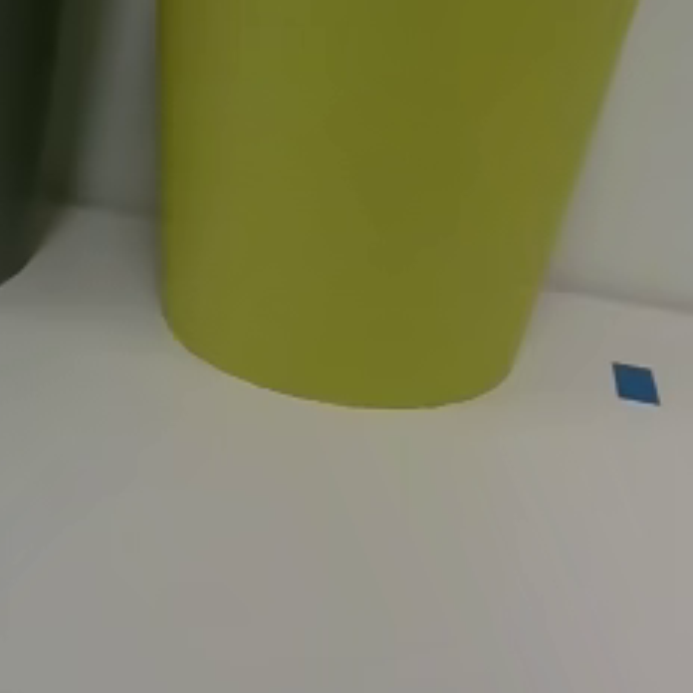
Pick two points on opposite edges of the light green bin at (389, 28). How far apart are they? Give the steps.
Physical size: about 16.7 cm
Opposite edges: (158, 26), (600, 101)
Size in pixels = sqrt((600 - 158)^2 + (101 - 26)^2) = 448 px
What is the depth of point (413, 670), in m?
0.325
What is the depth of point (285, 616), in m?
0.337
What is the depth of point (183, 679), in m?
0.307
